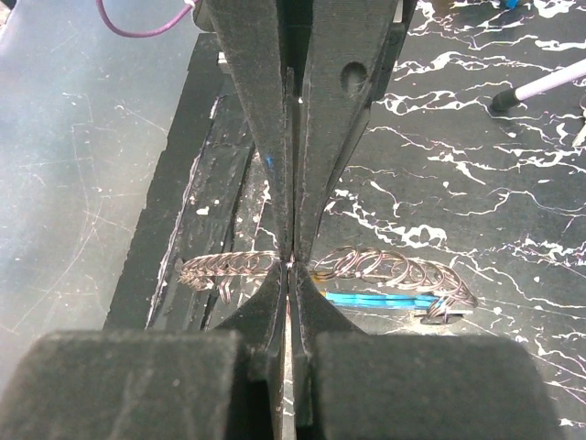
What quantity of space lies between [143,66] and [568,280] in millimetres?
587

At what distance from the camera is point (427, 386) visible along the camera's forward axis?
0.100ft

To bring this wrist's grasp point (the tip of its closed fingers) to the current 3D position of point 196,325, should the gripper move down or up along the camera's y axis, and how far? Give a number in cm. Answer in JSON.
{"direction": "down", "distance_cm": 9.4}

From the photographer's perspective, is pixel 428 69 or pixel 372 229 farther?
pixel 428 69

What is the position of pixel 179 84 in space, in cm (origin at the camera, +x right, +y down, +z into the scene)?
(-15.8, -19.3, 49.6)

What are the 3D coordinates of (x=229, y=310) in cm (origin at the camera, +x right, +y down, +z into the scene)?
(-7.1, 9.6, 39.8)

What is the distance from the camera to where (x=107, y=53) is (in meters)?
0.54

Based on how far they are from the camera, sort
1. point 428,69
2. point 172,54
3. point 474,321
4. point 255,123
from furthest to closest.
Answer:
1. point 172,54
2. point 428,69
3. point 474,321
4. point 255,123

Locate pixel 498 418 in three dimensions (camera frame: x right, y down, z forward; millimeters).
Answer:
(17, 16, 29)

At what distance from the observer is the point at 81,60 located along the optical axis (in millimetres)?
550

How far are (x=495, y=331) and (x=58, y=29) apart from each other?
0.75 m

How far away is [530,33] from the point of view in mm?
415

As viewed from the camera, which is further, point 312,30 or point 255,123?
point 255,123

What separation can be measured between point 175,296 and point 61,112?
13.60 inches

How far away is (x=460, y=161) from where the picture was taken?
389mm

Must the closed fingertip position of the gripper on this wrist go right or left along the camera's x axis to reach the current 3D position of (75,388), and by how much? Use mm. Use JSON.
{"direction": "left", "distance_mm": 17}

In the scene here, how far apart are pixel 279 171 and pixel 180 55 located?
1.545ft

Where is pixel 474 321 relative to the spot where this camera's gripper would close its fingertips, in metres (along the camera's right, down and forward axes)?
(0.176, 0.074, 0.194)

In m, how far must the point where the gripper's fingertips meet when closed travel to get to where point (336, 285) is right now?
0.23

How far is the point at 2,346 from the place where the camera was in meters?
0.44

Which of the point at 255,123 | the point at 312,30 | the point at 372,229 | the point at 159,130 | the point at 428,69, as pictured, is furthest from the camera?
the point at 159,130

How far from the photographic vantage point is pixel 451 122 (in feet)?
1.32

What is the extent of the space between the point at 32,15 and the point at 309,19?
0.73 m

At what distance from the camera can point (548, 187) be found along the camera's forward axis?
0.36m

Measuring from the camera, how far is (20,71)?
0.57m

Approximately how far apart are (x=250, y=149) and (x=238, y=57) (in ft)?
1.15

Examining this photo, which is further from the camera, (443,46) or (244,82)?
(443,46)
